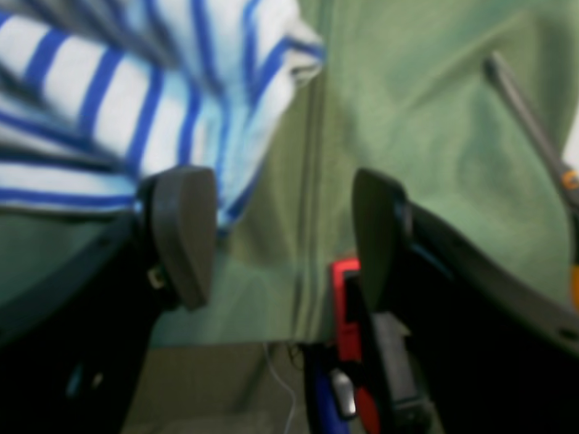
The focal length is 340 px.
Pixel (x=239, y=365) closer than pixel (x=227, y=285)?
no

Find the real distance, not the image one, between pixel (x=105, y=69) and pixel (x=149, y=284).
around 0.100 meters

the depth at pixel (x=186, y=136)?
around 0.142 meters

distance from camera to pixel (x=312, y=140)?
around 0.179 meters

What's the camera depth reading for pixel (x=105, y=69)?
around 0.136 meters

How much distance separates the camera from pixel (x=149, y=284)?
around 0.086 meters

